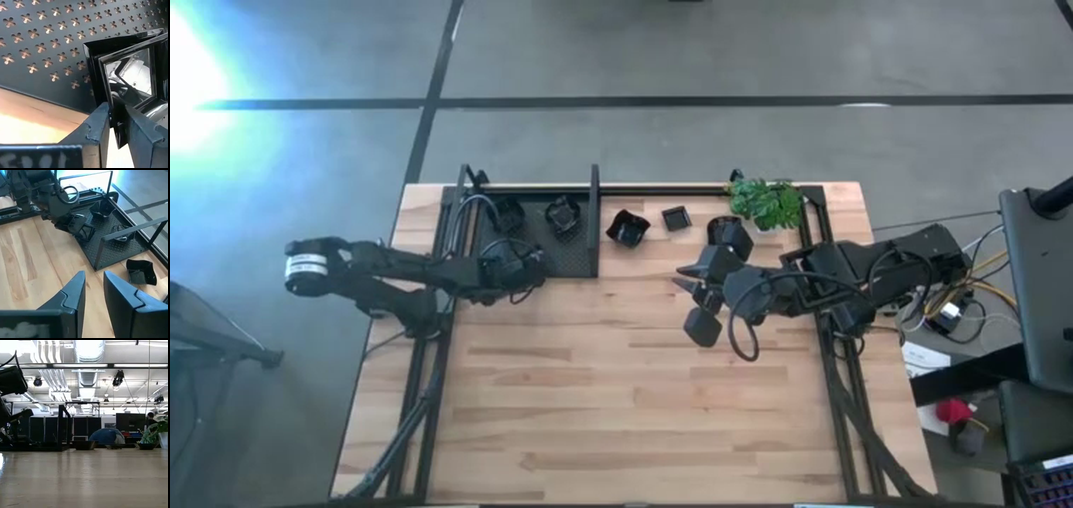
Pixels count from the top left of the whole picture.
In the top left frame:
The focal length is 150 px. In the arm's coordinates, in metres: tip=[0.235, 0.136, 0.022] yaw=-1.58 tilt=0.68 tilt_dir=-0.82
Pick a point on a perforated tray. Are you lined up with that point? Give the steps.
Perforated tray: pixel (21, 42)
Spot straight below the gripper: (102, 110)
Error right in the picture ~ -0.062 m
Error up in the picture ~ 0.048 m
Picture right, in the arm's axes = (cos(yaw), sin(yaw)) = (cos(-1.58), sin(-1.58)) = (-0.009, -1.000)
Picture up, in the arm's axes = (-sin(yaw), cos(yaw)) = (1.000, -0.009)
Move = error right * picture right + error up * picture up = -0.062 * (-0.009, -1.000) + 0.048 * (1.000, -0.009) = (0.049, 0.062) m
Goal = tip + move = (0.235, 0.136) + (0.049, 0.062) = (0.284, 0.198) m
Length of the move = sqrt(0.049**2 + 0.062**2) = 0.079 m
Lined up (within 0.02 m)? 0.079 >= 0.02, so no
